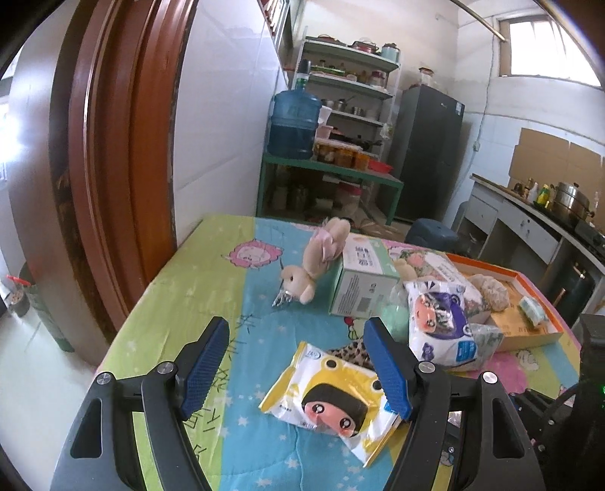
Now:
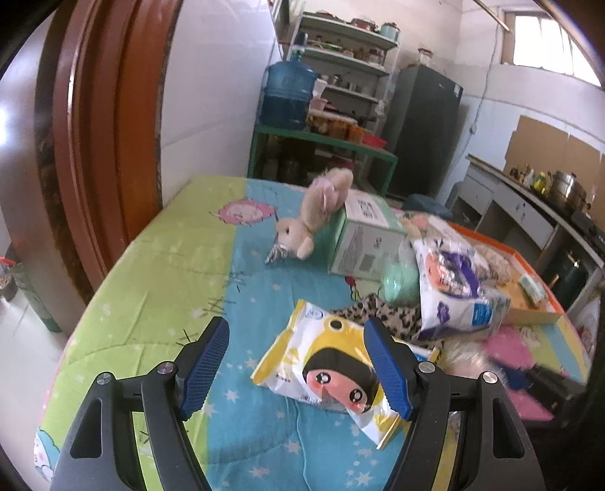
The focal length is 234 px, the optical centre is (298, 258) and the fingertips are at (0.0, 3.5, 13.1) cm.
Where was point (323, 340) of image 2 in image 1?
[319, 377]
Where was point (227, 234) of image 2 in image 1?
[237, 278]
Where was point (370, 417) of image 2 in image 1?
[358, 441]
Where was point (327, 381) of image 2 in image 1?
[321, 411]
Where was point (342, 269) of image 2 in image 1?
[341, 310]
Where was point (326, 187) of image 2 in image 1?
[325, 239]
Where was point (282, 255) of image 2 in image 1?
[287, 299]
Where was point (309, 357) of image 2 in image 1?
[307, 391]
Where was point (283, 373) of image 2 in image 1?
[286, 404]
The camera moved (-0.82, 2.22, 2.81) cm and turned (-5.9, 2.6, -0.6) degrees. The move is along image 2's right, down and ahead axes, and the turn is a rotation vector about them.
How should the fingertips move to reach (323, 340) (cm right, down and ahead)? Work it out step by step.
Match in image 1: (319, 377)
Lens distortion: too large to triangulate
Depth by eye ~ 14.8 cm
Right of the camera ~ 1.7 cm
Down from the camera ~ 5.5 cm
From the fingertips = (right, down, depth) - fingertips = (1.7, 5.5, 14.8) - (0.0, 3.5, 13.1) = (1.7, 2.0, 1.7) cm
Between the fingers? no
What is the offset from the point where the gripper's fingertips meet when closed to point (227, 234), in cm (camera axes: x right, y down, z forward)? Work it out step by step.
Match in image 1: (237, 278)
Lens distortion: too large to triangulate
Depth by eye ~ 26.1 cm
Right of the camera ~ -8.2 cm
Down from the camera ~ -2.8 cm
From the fingertips = (right, down, depth) - fingertips = (-8.2, -2.8, 26.1) - (0.0, 3.5, 13.1) = (-8.2, -6.3, 13.0) cm
Between the fingers? no
